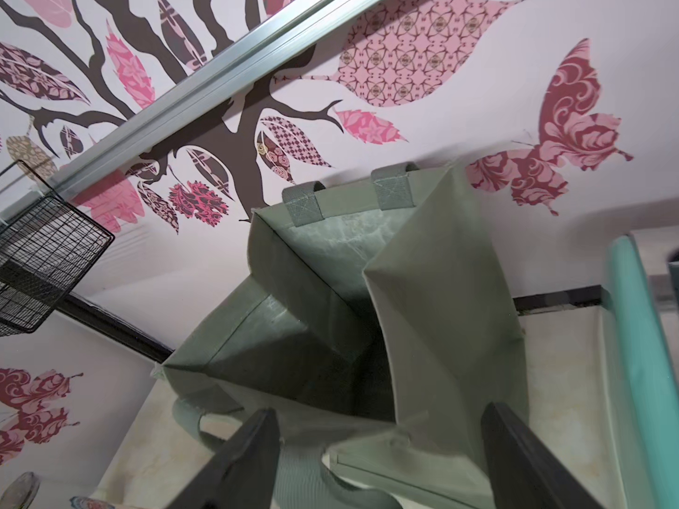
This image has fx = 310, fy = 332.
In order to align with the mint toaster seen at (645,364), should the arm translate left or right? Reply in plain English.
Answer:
Right, I think.
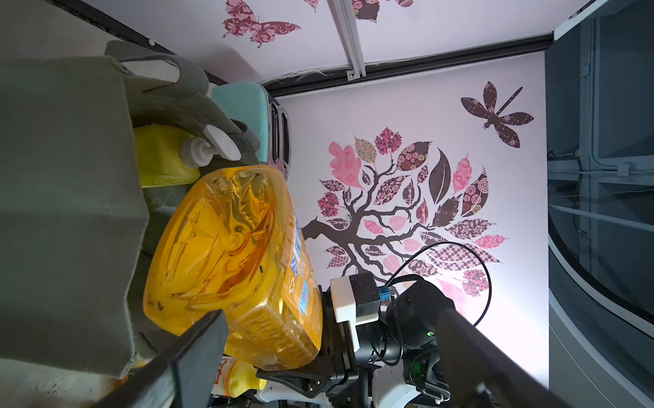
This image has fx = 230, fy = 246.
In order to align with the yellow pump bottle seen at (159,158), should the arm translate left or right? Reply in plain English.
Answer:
Left, I think.
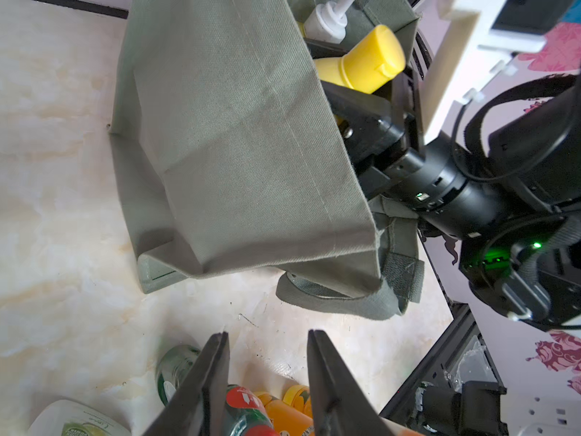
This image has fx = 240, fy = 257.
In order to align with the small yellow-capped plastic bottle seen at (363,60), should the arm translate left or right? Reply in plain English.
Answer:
Right, I think.
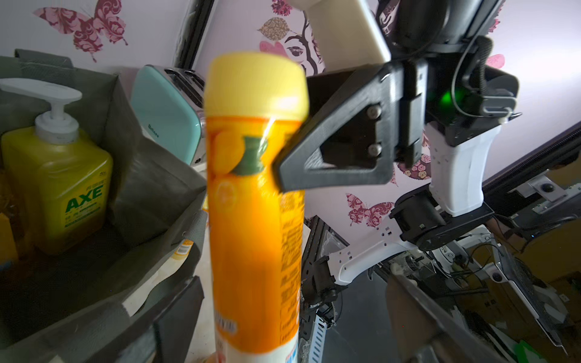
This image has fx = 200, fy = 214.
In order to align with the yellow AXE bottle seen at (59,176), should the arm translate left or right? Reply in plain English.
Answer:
Left, I think.
